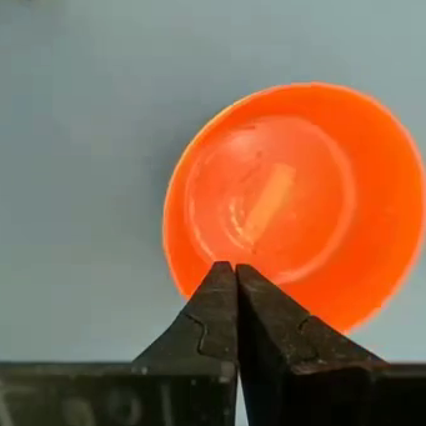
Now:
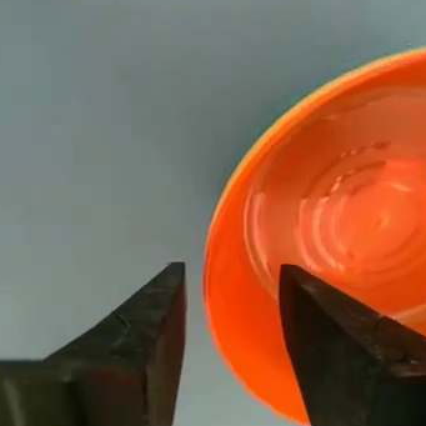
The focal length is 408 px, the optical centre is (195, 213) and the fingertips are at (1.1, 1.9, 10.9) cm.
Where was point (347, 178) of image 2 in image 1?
[251, 180]
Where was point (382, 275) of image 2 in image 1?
[271, 249]
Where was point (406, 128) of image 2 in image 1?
[281, 144]
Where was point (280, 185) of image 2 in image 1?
[205, 183]
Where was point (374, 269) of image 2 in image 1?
[270, 244]
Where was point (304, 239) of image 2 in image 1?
[224, 221]
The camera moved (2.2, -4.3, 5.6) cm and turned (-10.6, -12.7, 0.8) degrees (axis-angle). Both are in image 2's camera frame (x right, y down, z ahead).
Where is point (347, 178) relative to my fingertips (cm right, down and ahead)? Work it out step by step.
In image 1: (251, 180)
Lens distortion: small
With the camera's turn undone = (251, 180) rotated by (10.6, 12.7, -0.8) degrees = (351, 96)
Shift in y = 96 − 178 = -82 px
Pixels from centre = 96 − 213 = -117 px
Depth = (focal length × move down − pixels from centre × move ahead) ÷ shift = (408 × (-4.3) − (-117) × 5.6) ÷ (-82) = (-1754.4 − (-655.2)) ÷ (-82) = -1099.2 ÷ (-82) = 13.4 cm
Right of the camera = (x − centre x) × depth ÷ focal length = (347 − 195) × 13.4 ÷ 408 = 5.0 cm
Down from the camera = (y − centre y) × depth ÷ focal length = (178 − 213) × 13.4 ÷ 408 = -1.1 cm
From the fingertips = (right, down, depth) − fingertips = (5.0, -1.1, 13.4) − (1.1, 1.9, 10.9) = (3.9, -3.0, 2.5) cm
Between the fingers? no
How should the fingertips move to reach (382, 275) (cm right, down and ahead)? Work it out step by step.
In image 1: (271, 249)
Lens distortion: small
With the camera's turn undone = (271, 249) rotated by (10.6, 12.7, -0.8) degrees = (371, 171)
Shift in y = 171 − 275 = -104 px
Pixels from centre = 171 − 213 = -42 px
Depth = (focal length × move down − pixels from centre × move ahead) ÷ shift = (408 × (-4.3) − (-42) × 5.6) ÷ (-104) = (-1754.4 − (-235.2)) ÷ (-104) = -1519.2 ÷ (-104) = 14.6 cm
Right of the camera = (x − centre x) × depth ÷ focal length = (382 − 195) × 14.6 ÷ 408 = 6.7 cm
Down from the camera = (y − centre y) × depth ÷ focal length = (275 − 213) × 14.6 ÷ 408 = 2.2 cm
From the fingertips = (right, down, depth) − fingertips = (6.7, 2.2, 14.6) − (1.1, 1.9, 10.9) = (5.6, 0.3, 3.7) cm
Between the fingers? no
